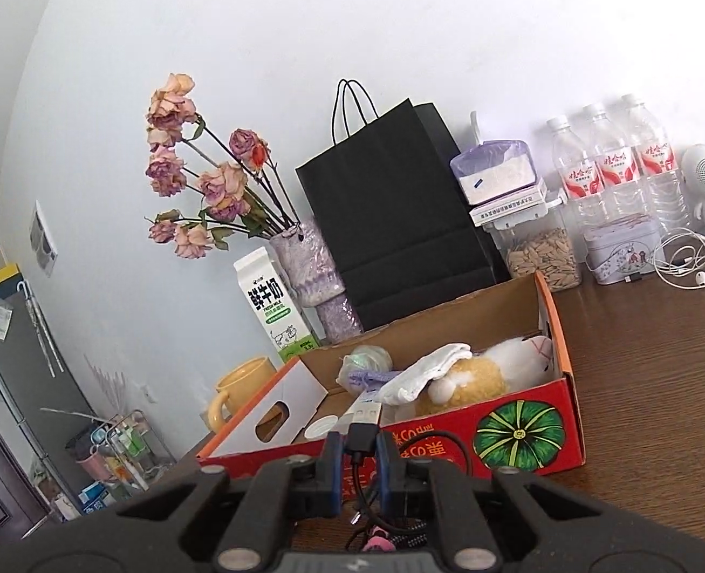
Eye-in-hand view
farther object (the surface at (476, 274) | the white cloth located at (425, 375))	The surface at (476, 274)
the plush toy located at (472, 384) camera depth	24.5 centimeters
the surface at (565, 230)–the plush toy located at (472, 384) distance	33.7 centimeters
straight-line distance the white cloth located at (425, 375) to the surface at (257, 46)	77.5 centimeters
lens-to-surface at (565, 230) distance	47.4 centimeters
